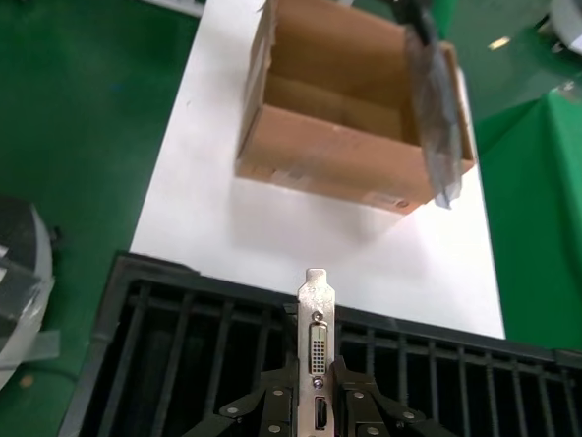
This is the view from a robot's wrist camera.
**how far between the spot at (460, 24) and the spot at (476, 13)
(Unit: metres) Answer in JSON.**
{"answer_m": 0.25}

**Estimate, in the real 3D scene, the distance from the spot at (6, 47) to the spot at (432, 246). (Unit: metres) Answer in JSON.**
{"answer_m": 1.53}

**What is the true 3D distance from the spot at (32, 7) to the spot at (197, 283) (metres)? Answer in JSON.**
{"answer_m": 1.62}

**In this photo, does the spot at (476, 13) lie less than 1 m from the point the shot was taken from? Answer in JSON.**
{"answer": false}

